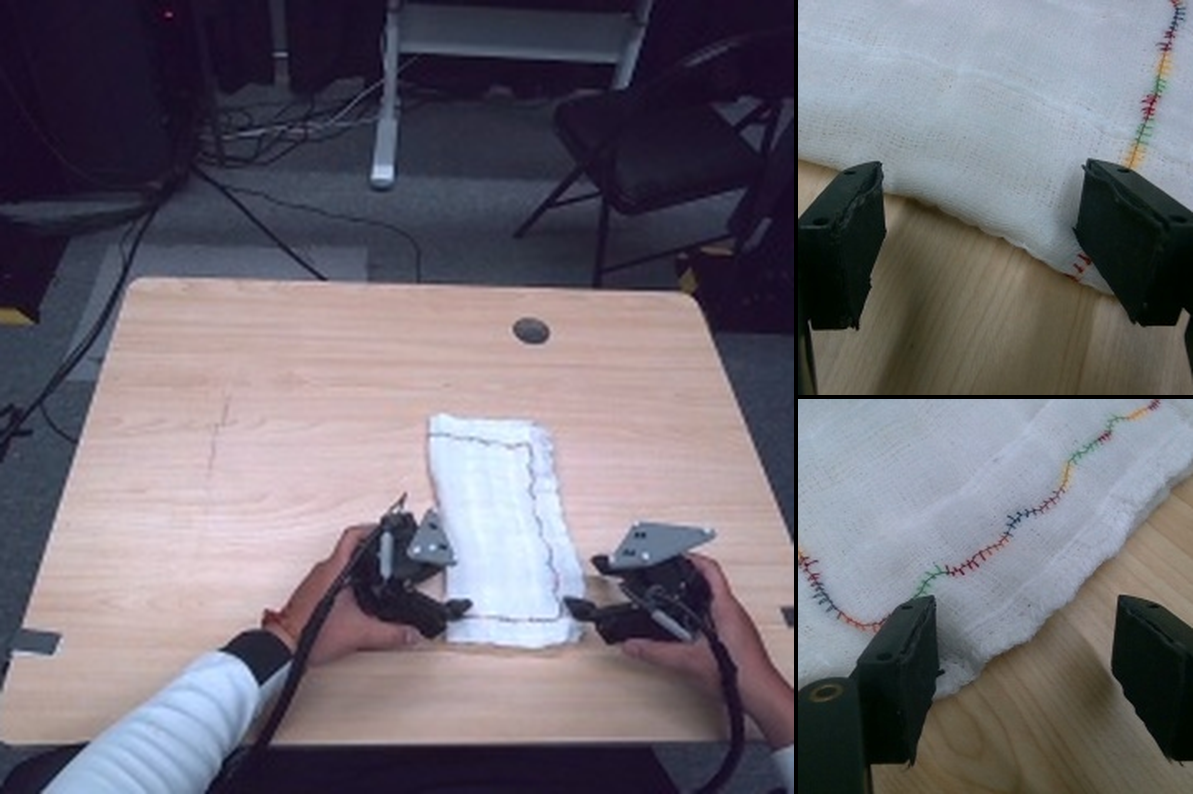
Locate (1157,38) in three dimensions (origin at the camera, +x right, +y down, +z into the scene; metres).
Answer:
(0.060, -0.059, 0.138)

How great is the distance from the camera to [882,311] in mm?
97

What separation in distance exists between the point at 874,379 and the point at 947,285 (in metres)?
0.031

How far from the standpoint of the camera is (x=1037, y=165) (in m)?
0.102

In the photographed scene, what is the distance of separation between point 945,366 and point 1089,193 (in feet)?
0.192

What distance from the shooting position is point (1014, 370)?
9.5 cm

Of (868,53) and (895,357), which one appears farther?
(868,53)

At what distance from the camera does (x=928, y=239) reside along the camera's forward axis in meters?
0.106

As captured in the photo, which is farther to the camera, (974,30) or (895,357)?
(974,30)

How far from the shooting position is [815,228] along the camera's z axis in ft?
0.205

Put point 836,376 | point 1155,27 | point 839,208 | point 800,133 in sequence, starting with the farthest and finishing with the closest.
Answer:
point 1155,27 > point 800,133 > point 836,376 > point 839,208

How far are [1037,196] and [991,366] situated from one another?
4.7 cm

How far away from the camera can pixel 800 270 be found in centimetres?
6.4

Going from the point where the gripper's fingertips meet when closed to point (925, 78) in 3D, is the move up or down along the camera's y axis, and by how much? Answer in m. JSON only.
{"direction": "up", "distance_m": 0.037}

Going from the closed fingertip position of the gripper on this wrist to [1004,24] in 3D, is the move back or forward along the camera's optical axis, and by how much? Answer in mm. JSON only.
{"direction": "forward", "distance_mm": 25}

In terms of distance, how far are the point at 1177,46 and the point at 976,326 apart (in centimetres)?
12.2

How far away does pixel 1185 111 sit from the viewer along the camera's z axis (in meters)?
0.125

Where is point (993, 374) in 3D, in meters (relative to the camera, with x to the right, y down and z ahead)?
(-0.001, 0.046, 0.094)

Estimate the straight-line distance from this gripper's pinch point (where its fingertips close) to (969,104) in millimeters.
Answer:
29

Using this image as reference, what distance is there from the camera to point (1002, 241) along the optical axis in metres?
0.108

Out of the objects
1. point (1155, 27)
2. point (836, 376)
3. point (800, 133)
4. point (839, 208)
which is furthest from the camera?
point (1155, 27)

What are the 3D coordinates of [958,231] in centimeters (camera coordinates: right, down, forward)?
(-1.2, 1.0, 10.8)

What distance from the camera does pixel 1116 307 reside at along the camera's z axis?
0.341 feet

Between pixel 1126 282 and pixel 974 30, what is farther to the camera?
pixel 974 30

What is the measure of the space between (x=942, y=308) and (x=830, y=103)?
0.244 ft

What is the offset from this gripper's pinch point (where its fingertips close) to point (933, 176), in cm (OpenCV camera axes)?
(-1.3, -0.2, 0.2)

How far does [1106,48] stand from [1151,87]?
21 millimetres
